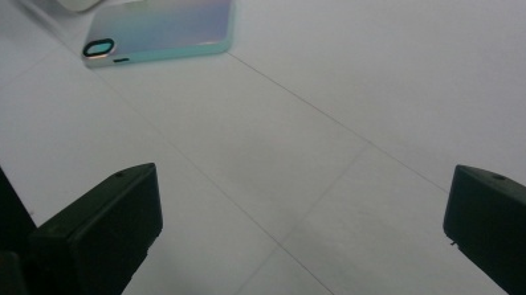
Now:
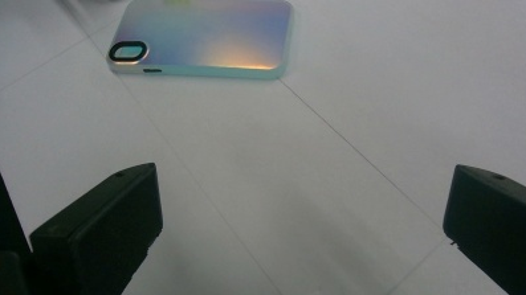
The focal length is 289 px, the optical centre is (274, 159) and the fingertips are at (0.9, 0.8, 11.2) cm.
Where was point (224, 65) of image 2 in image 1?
[180, 45]
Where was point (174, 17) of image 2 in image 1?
[135, 17]
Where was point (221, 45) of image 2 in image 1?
[176, 31]
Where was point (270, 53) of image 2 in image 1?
[217, 30]
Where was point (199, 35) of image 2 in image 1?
[157, 26]
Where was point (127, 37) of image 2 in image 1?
[97, 36]
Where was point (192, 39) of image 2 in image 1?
[152, 30]
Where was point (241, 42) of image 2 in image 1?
[193, 27]
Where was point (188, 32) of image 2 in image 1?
[148, 26]
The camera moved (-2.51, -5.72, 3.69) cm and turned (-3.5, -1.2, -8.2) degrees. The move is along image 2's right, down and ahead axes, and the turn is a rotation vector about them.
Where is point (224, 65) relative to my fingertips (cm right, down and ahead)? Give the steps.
In image 1: (180, 45)
Lens distortion: small
With the camera's turn undone = (180, 45) rotated by (3.5, 1.2, 8.2) degrees = (203, 13)
Disparity in y = 13 − 65 = -52 px
Pixels from centre = 13 − 159 = -146 px
Depth = (focal length × move down − pixels from centre × move ahead) / disparity = (289 × (-5.72) − (-146) × 3.69) / (-52) = (-1653.08 − (-538.74)) / (-52) = -1114.34 / (-52) = 21.4 cm
Right of the camera = (x − centre x) × depth / focal length = (224 − 274) × 21.4 / 289 = -3.7 cm
Down from the camera = (y − centre y) × depth / focal length = (65 − 159) × 21.4 / 289 = -7.0 cm
From the fingertips = (right, down, depth) − fingertips = (-3.7, -7.0, 21.4) − (0.9, 0.8, 11.2) = (-4.6, -7.8, 10.2) cm
If I closed now, would that point be between the fingertips? no
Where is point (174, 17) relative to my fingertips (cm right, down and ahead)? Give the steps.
In image 1: (135, 17)
Lens distortion: small
With the camera's turn undone = (135, 17) rotated by (3.5, 1.2, 8.2) degrees = (161, -23)
Disparity in y = -23 − 17 = -40 px
Pixels from centre = -23 − 159 = -182 px
Depth = (focal length × move down − pixels from centre × move ahead) / disparity = (289 × (-5.72) − (-182) × 3.69) / (-40) = (-1653.08 − (-671.58)) / (-40) = -981.5 / (-40) = 24.5 cm
Right of the camera = (x − centre x) × depth / focal length = (174 − 274) × 24.5 / 289 = -8.5 cm
Down from the camera = (y − centre y) × depth / focal length = (17 − 159) × 24.5 / 289 = -12.0 cm
From the fingertips = (right, down, depth) − fingertips = (-8.5, -12.0, 24.5) − (0.9, 0.8, 11.2) = (-9.4, -12.8, 13.3) cm
If I closed now, would that point be between the fingertips? no
